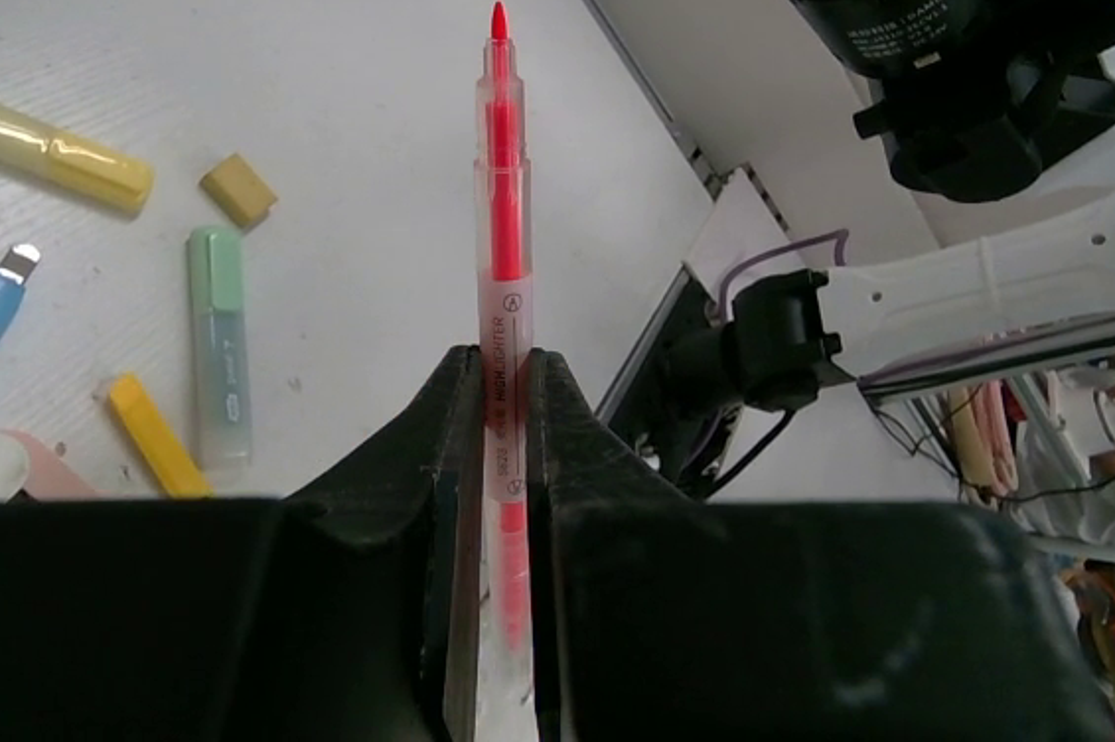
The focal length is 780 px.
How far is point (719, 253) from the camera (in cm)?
73.5
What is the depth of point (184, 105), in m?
0.40
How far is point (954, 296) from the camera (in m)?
0.45
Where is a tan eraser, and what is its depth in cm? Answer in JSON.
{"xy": [231, 180], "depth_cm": 39.2}
